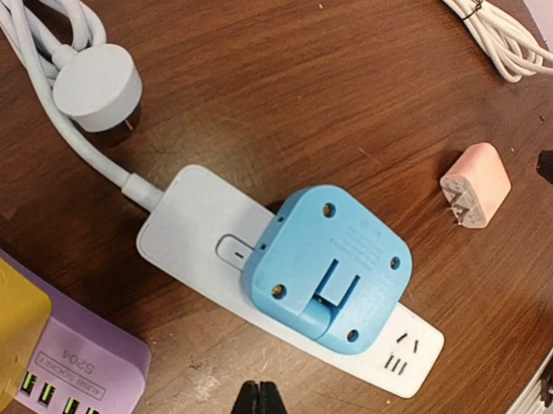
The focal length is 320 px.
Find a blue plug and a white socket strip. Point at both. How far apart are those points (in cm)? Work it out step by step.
Blue plug: pixel (327, 271), depth ~ 12.2 cm
White socket strip: pixel (202, 212), depth ~ 12.6 cm
Difference in the image plane ~ 5.4 cm
Depth difference = 12.6 - 12.2 = 0.4 cm
Distance = sqrt(difference in the image plane**2 + depth difference**2) = sqrt(5.4**2 + 0.4**2) = 5.4 cm
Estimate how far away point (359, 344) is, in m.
0.127
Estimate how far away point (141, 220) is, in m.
0.146
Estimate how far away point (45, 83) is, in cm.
11.1
